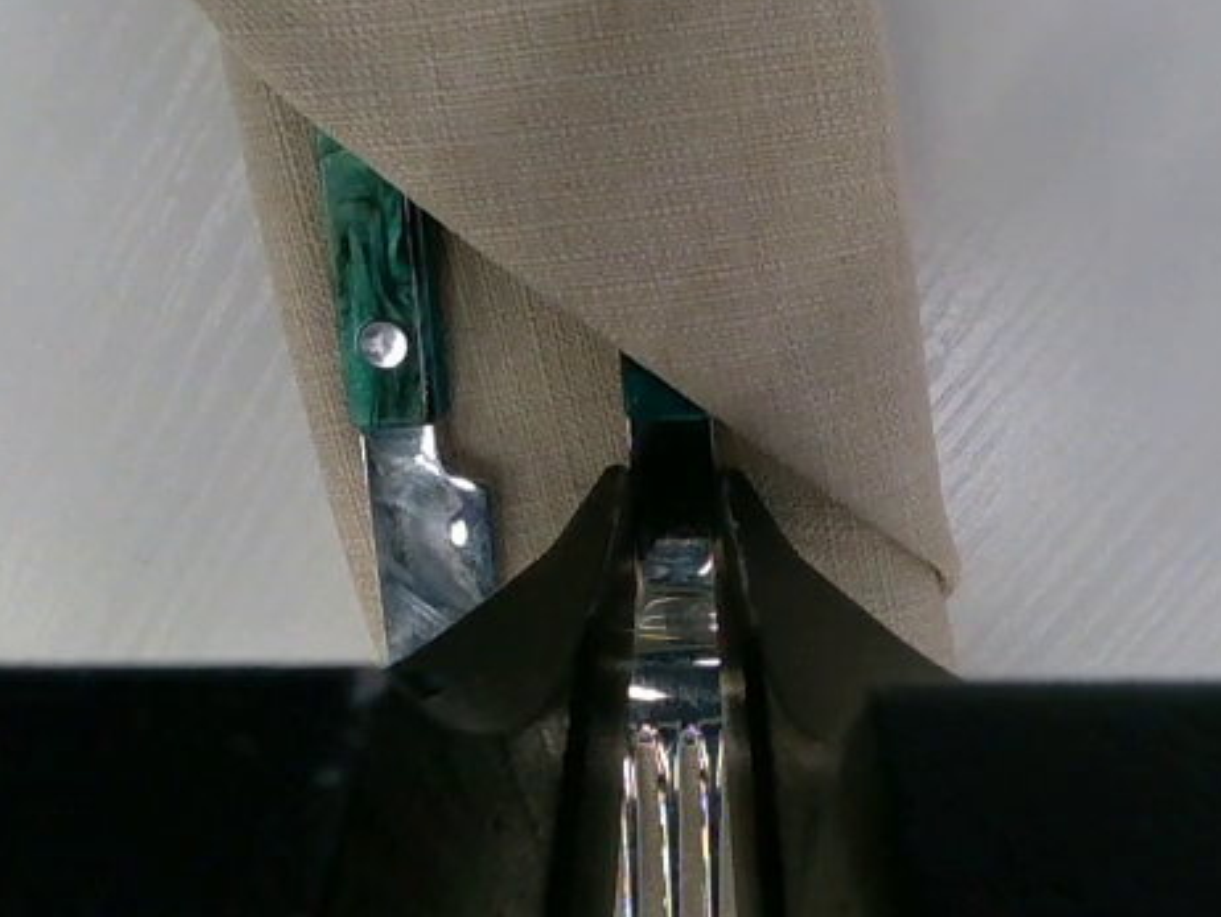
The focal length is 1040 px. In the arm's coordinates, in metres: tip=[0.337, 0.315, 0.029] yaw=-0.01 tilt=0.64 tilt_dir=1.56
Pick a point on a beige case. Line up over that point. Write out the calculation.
Beige case: pixel (611, 83)
Spot straight below the gripper: (671, 493)
Offset right in the picture ≈ -0.007 m
Offset up in the picture ≈ 0.057 m
Picture right, in the arm's axes = (cos(yaw), sin(yaw)) = (cos(-0.01), sin(-0.01)) = (1.000, -0.010)
Picture up, in the arm's axes = (-sin(yaw), cos(yaw)) = (0.010, 1.000)
Move = offset right · picture right + offset up · picture up = -0.007 · (1.000, -0.010) + 0.057 · (0.010, 1.000) = (-0.006, 0.057) m
Goal = tip + move = (0.337, 0.315) + (-0.006, 0.057) = (0.331, 0.372) m
Distance to move = √((-0.006)² + 0.057²) = 0.057 m
Lined up before moving (within 0.02 m)? 0.057 ≥ 0.02, so no
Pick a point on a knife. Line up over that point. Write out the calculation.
Knife: pixel (403, 400)
Spot straight below the gripper: (671, 493)
Offset right in the picture ≈ -0.035 m
Offset up in the picture ≈ 0.017 m
Picture right, in the arm's axes = (cos(yaw), sin(yaw)) = (cos(-0.01), sin(-0.01)) = (1.000, -0.010)
Picture up, in the arm's axes = (-sin(yaw), cos(yaw)) = (0.010, 1.000)
Move = offset right · picture right + offset up · picture up = -0.035 · (1.000, -0.010) + 0.017 · (0.010, 1.000) = (-0.035, 0.017) m
Goal = tip + move = (0.337, 0.315) + (-0.035, 0.017) = (0.302, 0.332) m
Distance to move = √((-0.035)² + 0.017²) = 0.039 m
Lined up before moving (within 0.02 m)? 0.039 ≥ 0.02, so no
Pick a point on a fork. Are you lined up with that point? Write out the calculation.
Fork: pixel (677, 693)
Spot straight below the gripper: (671, 493)
Offset right in the picture ≈ 0.001 m
Offset up in the picture ≈ -0.026 m
Picture right, in the arm's axes = (cos(yaw), sin(yaw)) = (cos(-0.01), sin(-0.01)) = (1.000, -0.010)
Picture up, in the arm's axes = (-sin(yaw), cos(yaw)) = (0.010, 1.000)
Move = offset right · picture right + offset up · picture up = 0.001 · (1.000, -0.010) + (-0.026) · (0.010, 1.000) = (0.001, -0.026) m
Goal = tip + move = (0.337, 0.315) + (0.001, -0.026) = (0.338, 0.289) m
Distance to move = √(0.001² + (-0.026)²) = 0.026 m
Lined up (within 0.02 m)? 0.026 ≥ 0.02, so no
